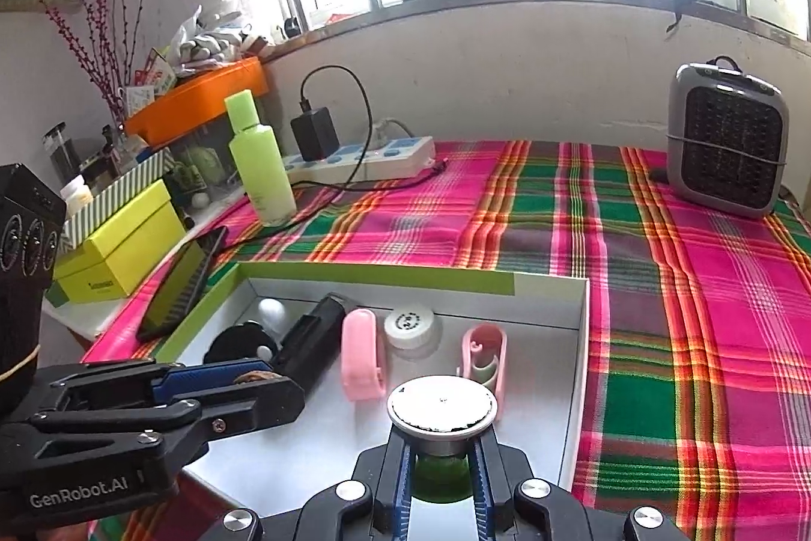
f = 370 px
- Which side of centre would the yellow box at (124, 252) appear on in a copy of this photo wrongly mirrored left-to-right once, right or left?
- Right.
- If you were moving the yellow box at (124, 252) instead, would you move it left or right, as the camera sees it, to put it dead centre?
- Right.
